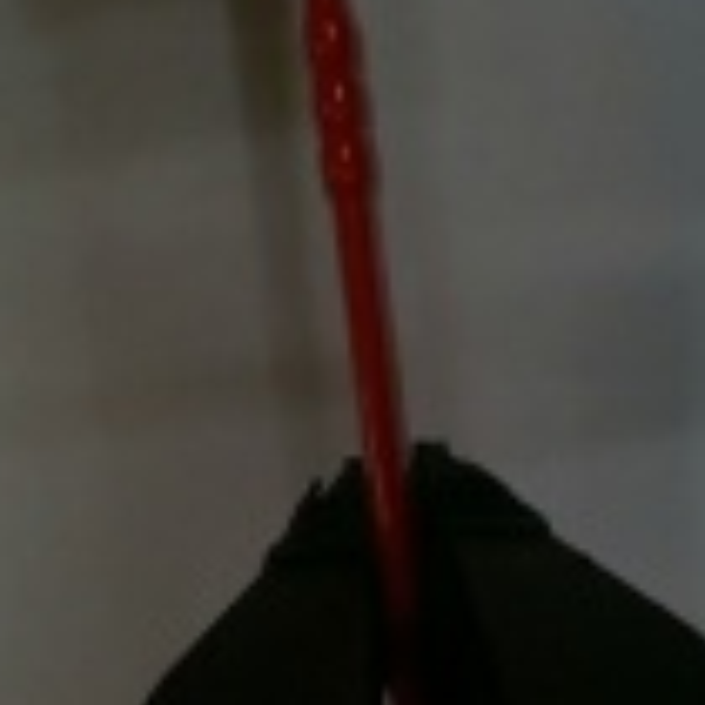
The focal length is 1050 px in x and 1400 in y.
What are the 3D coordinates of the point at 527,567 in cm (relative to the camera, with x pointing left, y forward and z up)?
(-1.7, 10.4, -1.6)

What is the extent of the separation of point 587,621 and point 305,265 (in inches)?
4.63

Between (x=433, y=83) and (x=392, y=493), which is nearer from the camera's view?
(x=392, y=493)

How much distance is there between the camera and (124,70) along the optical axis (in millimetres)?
204

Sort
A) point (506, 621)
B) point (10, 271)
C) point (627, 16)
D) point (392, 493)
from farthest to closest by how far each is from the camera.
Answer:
point (10, 271) → point (627, 16) → point (392, 493) → point (506, 621)

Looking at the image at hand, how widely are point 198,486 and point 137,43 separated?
0.067m

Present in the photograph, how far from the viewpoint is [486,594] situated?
0.100 metres

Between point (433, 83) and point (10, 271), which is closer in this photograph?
point (433, 83)

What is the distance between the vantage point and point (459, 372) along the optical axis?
0.655 ft

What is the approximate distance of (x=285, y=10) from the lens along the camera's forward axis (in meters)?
0.197

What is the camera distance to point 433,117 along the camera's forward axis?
0.194 metres

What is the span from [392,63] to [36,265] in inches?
3.10

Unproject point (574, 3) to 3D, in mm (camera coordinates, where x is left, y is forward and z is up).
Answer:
(-39, 186, 46)

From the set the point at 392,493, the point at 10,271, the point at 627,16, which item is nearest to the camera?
the point at 392,493

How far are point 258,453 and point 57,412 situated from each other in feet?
0.143

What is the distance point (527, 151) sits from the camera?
0.191 m

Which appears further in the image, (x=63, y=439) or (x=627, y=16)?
(x=63, y=439)

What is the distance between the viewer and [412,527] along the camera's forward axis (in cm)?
11.7

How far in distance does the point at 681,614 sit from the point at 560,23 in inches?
3.37

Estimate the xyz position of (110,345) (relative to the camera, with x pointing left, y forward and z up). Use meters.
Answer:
(0.049, 0.214, 0.001)

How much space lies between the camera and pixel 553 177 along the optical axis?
0.191m

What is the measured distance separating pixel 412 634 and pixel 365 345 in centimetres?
2.4

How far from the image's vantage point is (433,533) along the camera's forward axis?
11.4 cm
